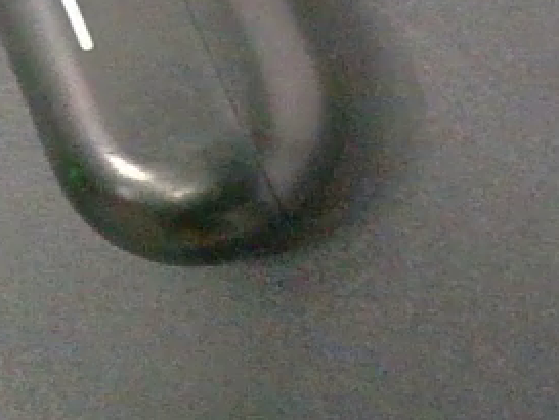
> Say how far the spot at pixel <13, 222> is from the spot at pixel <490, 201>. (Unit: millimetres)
69 mm
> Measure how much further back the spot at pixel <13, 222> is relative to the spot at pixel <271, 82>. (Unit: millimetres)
22 mm
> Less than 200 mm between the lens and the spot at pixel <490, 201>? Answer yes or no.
yes
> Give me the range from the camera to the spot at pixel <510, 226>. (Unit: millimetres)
123 mm
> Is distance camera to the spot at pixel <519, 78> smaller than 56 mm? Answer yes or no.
no
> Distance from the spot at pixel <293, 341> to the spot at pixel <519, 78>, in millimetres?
50 mm
